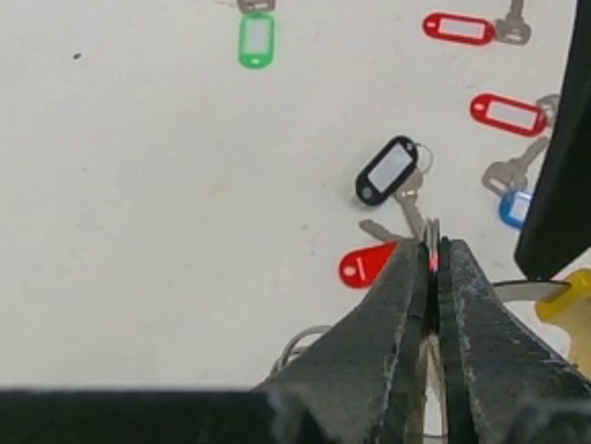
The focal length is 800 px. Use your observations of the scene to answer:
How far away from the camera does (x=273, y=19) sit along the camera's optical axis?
53.7cm

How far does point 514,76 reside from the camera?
0.500 metres

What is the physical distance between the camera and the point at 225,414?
3.6 centimetres

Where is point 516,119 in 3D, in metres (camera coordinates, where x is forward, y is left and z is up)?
(0.479, -0.136, 0.063)

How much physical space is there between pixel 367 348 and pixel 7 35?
507mm

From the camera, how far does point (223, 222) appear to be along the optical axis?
0.459 m

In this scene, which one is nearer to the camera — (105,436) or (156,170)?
(105,436)

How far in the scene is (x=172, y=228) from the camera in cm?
46.0

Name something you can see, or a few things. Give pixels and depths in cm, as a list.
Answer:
- table [31, 68]: 52.7 cm

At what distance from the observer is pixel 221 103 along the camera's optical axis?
50.3 cm

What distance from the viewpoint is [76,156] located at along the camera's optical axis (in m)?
0.490

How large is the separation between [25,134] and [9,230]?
0.065 m

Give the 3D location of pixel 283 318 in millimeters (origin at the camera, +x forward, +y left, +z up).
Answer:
(428, 5, -49)

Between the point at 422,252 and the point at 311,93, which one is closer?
the point at 422,252

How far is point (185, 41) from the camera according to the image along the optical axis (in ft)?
1.741

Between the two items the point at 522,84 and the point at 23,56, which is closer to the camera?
the point at 522,84

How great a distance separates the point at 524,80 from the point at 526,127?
40 mm

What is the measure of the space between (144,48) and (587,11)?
39.8 cm
